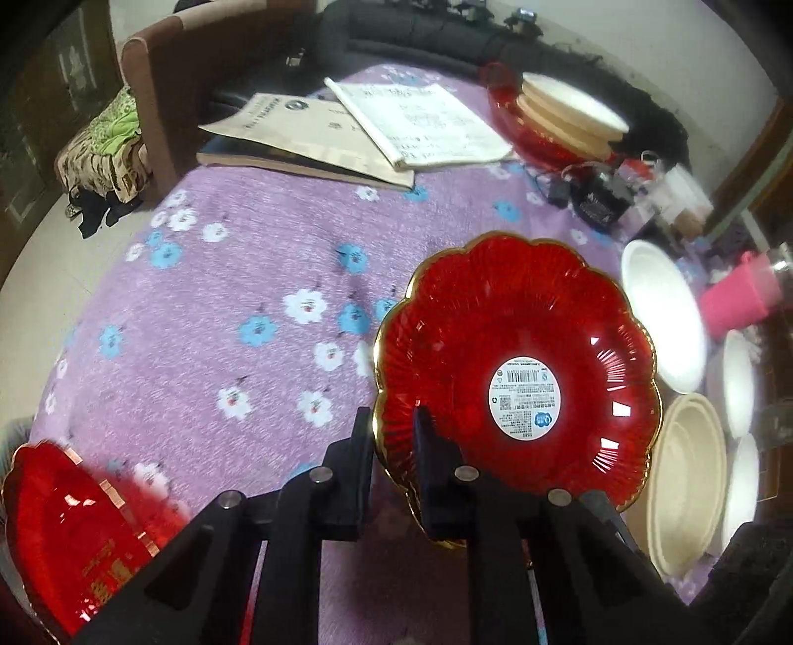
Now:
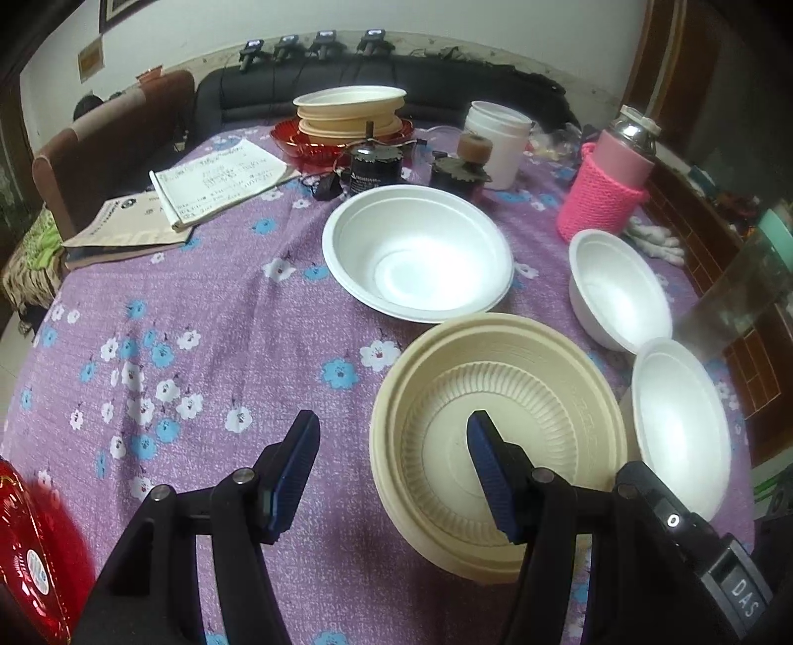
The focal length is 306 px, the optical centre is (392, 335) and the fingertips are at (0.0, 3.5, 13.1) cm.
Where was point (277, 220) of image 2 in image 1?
[519, 209]
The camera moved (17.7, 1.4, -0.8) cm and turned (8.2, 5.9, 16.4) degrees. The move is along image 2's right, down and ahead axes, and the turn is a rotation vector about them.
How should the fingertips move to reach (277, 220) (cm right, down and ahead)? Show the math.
Match in image 1: (519, 209)
Lens distortion: too large to triangulate
Depth by eye ≈ 28.3 cm
Right of the camera ≈ -11.8 cm
Down from the camera ≈ -11.8 cm
From the fingertips = (right, down, depth) − fingertips = (-11.8, -11.8, 28.3) − (0.0, 3.5, 13.1) = (-11.8, -15.3, 15.2) cm
Would the fingertips close on that exact spot? no
